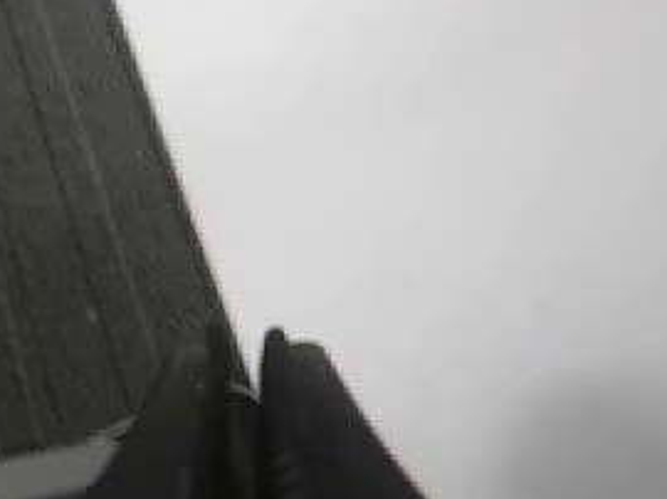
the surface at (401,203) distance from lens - 216 mm
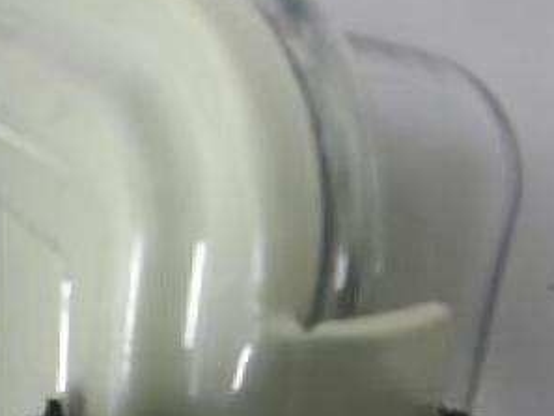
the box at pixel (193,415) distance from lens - 92 mm
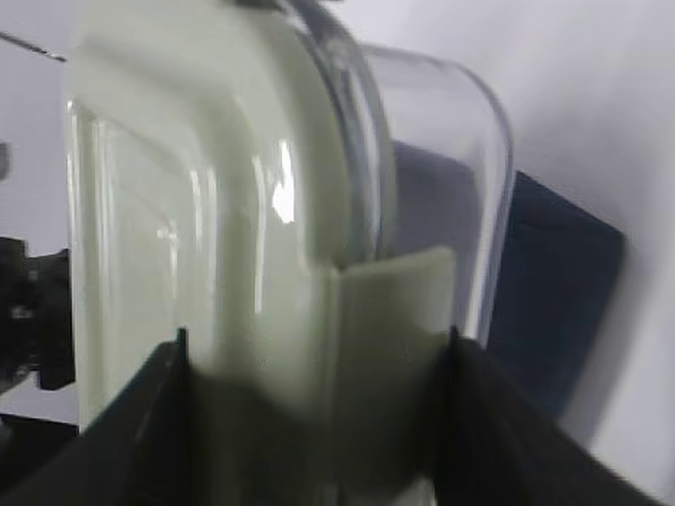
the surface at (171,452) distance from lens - 93 mm
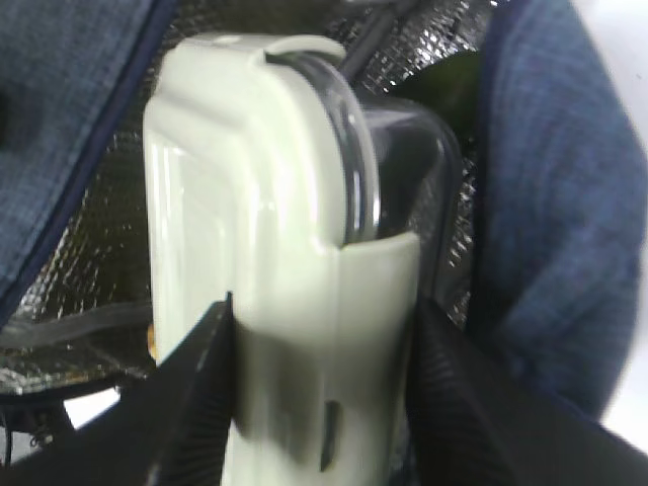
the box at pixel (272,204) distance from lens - 90 mm
